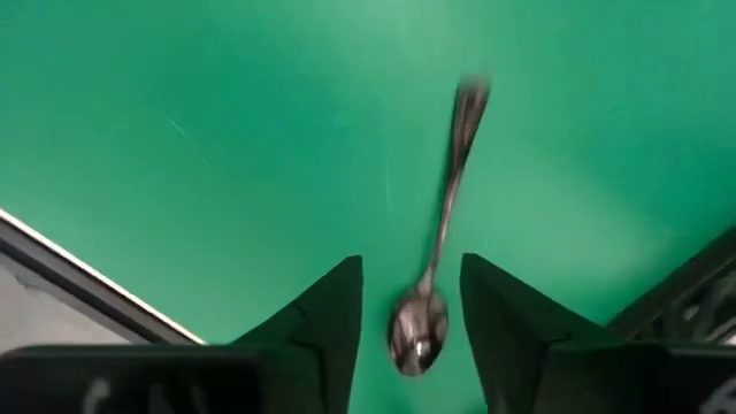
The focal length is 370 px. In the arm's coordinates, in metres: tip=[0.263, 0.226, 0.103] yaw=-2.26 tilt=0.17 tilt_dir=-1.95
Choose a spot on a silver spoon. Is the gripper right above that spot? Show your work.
Silver spoon: pixel (418, 327)
Going straight down, the gripper lands at: (357, 180)
Offset right in the picture ~ 0.037 m
Offset up in the picture ~ -0.097 m
Picture right, in the arm's axes = (cos(yaw), sin(yaw)) = (cos(-2.26), sin(-2.26)) = (-0.636, -0.772)
Picture up, in the arm's axes = (-sin(yaw), cos(yaw)) = (0.772, -0.636)
Move = offset right * picture right + offset up * picture up = 0.037 * (-0.636, -0.772) + (-0.097) * (0.772, -0.636) = (-0.098, 0.033) m
Target = tip + move = (0.263, 0.226) + (-0.098, 0.033) = (0.165, 0.259) m
Length of the move = sqrt((-0.098)**2 + 0.033**2) = 0.103 m
Lined up (within 0.02 m)? 0.103 >= 0.02, so no
